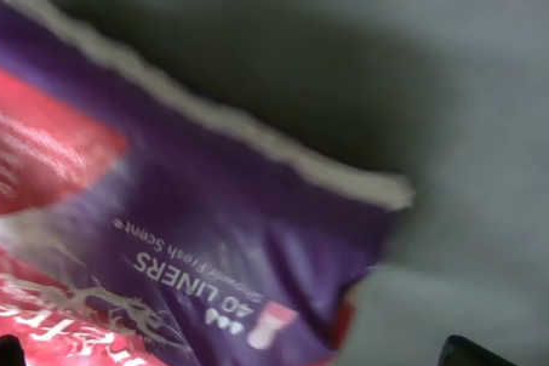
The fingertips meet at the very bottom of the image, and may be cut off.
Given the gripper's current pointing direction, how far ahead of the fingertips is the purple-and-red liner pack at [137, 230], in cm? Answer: Along where the gripper points, the separation between its tips and the purple-and-red liner pack at [137, 230] is 3.3cm.
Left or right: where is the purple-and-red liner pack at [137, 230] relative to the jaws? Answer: Aligning the TCP with the purple-and-red liner pack at [137, 230] requires a shift to the left.
